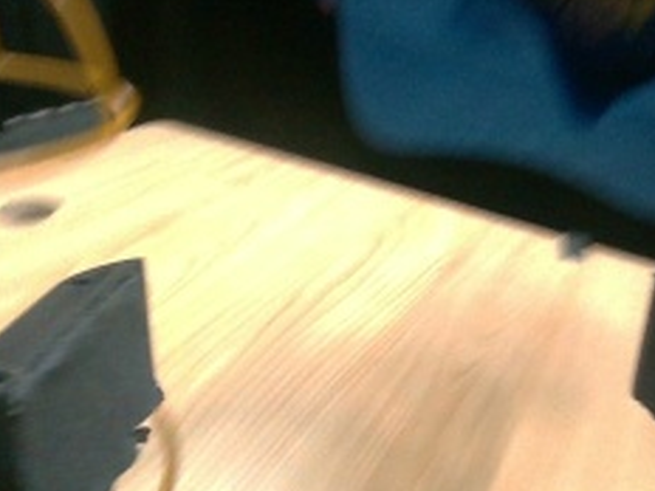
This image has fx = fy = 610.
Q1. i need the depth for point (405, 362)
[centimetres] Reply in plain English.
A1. Looking through the camera, point (405, 362) is about 38.5 centimetres away.

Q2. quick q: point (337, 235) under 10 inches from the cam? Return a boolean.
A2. False

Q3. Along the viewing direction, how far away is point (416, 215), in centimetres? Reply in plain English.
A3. The camera is separated from point (416, 215) by 57.9 centimetres.

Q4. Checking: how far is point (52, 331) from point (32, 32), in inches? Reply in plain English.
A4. Point (32, 32) lies at a distance from point (52, 331) of about 96.8 inches.

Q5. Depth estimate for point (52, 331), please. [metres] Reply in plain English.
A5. In camera coordinates, point (52, 331) has a depth of 0.074 metres.

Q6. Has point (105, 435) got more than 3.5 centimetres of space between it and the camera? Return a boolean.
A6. True

